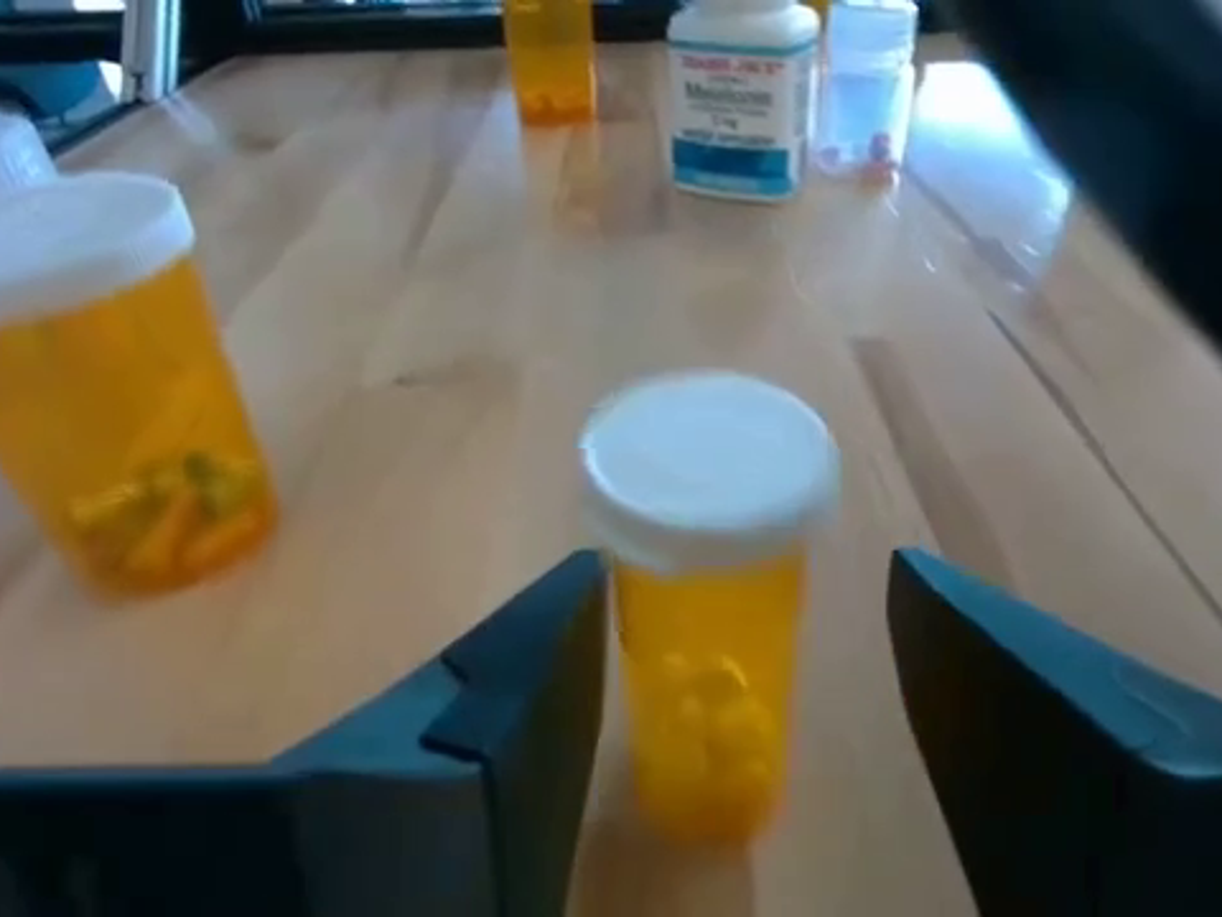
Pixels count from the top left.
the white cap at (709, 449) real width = 26mm
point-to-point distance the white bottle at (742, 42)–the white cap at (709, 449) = 232mm
